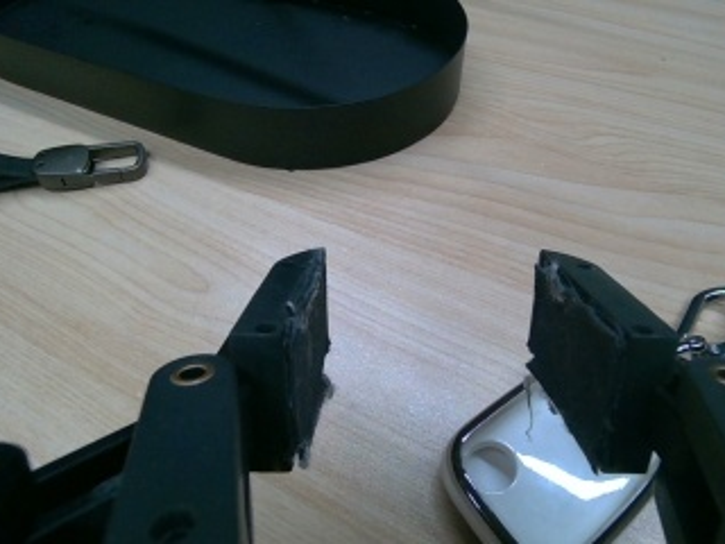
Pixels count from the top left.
Input: What depth would a depth sensor at the camera report for the point at (606, 517) (inches)?
Output: Along the camera's viewing axis, the point at (606, 517) is 4.4 inches out.
Input: Who's closer to the camera, the point at (420, 189) or the white chrome-rimmed fob seen at (535, 481)?
Output: Measured from the camera, the closer of the point at (420, 189) and the white chrome-rimmed fob seen at (535, 481) is the white chrome-rimmed fob seen at (535, 481).
Input: Need the closer of the point at (696, 105) and the point at (449, 341) to the camera.
Output: From the camera's viewpoint, the closer of the point at (696, 105) and the point at (449, 341) is the point at (449, 341).
Input: What's the camera depth reading for the point at (356, 302) (inches)?
Output: The z-distance from the camera to the point at (356, 302) is 6.7 inches.
